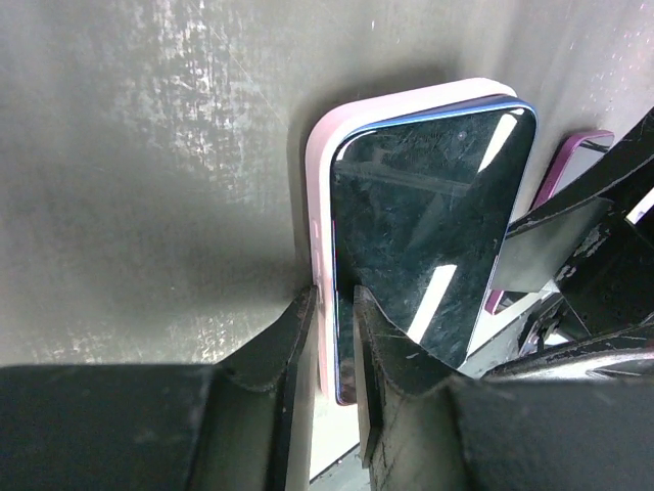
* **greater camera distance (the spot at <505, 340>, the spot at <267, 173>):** The spot at <505, 340>.
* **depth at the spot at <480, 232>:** 0.151 metres.
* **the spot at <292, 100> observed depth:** 0.104 metres.
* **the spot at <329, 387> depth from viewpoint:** 0.179 metres.
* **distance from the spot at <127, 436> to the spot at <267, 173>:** 0.086 metres.
